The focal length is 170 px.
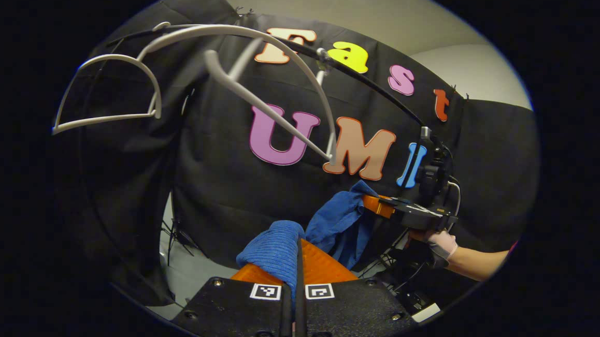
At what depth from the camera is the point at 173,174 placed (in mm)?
702

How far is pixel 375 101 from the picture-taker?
63.0 centimetres

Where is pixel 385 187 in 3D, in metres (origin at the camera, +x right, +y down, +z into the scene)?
(0.444, 0.115, 0.779)

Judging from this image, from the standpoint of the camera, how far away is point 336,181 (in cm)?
75.9

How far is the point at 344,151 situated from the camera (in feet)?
2.224

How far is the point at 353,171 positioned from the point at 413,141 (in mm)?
411

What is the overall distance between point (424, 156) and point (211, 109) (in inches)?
44.27

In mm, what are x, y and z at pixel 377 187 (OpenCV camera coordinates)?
(393, 109, 772)

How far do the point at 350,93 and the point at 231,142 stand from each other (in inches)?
22.37

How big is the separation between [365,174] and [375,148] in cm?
14.2

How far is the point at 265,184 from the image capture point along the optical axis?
709mm

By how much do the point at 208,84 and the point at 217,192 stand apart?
60.5 cm

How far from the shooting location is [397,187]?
0.784 metres

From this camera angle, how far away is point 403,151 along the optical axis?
73.8 centimetres

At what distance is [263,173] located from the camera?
0.696m

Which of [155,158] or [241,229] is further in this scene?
[241,229]

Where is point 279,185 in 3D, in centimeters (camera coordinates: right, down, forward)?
(-9.2, 8.3, 71.8)

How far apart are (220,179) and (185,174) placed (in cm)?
20.6

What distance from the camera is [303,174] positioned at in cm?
71.9
